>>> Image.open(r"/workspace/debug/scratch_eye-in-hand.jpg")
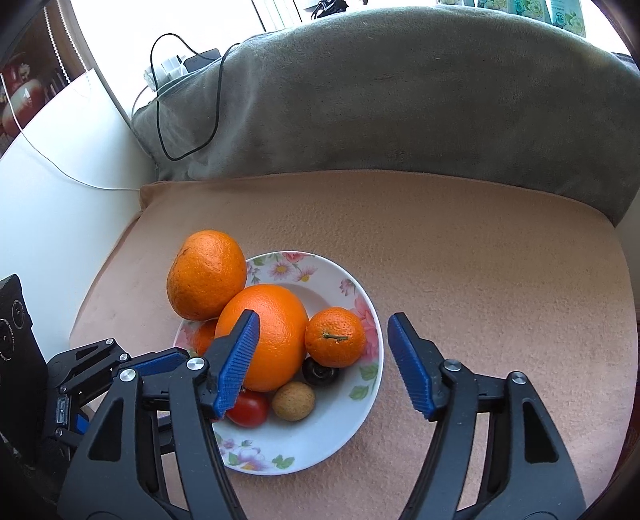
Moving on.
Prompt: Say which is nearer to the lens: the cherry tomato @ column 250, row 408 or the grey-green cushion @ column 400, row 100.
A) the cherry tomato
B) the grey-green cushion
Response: A) the cherry tomato

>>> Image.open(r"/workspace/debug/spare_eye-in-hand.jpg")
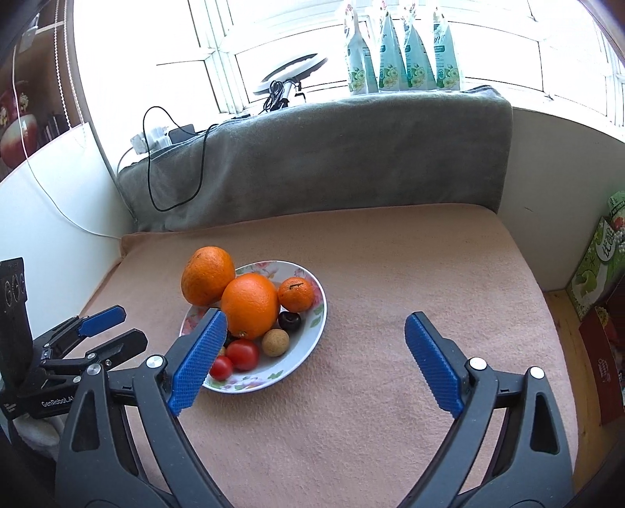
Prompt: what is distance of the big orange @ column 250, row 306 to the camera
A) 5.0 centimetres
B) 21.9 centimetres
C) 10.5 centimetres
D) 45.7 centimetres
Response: B) 21.9 centimetres

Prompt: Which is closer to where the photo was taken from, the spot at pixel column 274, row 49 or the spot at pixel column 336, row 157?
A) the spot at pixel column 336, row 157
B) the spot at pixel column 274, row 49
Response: A) the spot at pixel column 336, row 157

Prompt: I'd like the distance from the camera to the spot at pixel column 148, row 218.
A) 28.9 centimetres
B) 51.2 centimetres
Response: B) 51.2 centimetres

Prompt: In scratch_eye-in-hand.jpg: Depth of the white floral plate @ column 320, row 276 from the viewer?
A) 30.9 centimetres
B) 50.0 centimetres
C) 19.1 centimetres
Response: C) 19.1 centimetres

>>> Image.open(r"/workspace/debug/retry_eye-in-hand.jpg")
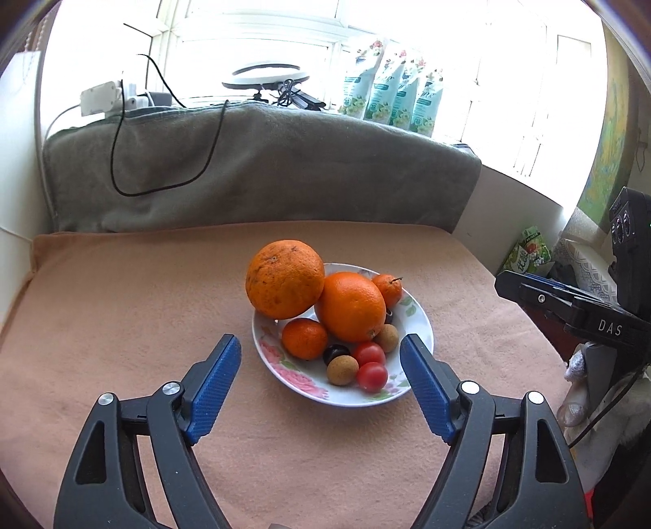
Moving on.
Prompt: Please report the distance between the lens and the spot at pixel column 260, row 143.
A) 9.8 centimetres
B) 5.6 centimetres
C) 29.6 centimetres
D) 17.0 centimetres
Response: C) 29.6 centimetres

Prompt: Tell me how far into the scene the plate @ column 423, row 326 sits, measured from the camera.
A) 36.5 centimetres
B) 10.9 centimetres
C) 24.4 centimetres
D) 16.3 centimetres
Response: C) 24.4 centimetres

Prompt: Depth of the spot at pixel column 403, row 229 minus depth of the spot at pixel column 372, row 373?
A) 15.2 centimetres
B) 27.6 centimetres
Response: B) 27.6 centimetres

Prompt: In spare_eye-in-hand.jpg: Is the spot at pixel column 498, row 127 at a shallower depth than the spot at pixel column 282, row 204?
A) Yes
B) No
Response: A) Yes

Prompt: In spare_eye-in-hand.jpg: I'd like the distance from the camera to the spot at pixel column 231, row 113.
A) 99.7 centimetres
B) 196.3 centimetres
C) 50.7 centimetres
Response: A) 99.7 centimetres

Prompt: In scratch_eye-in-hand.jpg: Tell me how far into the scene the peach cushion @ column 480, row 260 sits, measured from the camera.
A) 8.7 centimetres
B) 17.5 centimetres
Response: B) 17.5 centimetres

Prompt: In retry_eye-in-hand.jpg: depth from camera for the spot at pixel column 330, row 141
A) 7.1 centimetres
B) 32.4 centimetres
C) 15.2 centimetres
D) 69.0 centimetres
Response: B) 32.4 centimetres

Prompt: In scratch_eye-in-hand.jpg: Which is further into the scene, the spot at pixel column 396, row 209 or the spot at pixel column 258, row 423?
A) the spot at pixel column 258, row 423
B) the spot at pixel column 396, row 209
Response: B) the spot at pixel column 396, row 209

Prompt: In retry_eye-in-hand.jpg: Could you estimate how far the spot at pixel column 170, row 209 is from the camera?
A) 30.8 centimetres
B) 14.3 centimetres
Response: A) 30.8 centimetres

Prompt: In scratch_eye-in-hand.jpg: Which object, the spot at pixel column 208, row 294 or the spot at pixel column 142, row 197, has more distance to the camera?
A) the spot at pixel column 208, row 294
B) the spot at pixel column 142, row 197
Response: B) the spot at pixel column 142, row 197

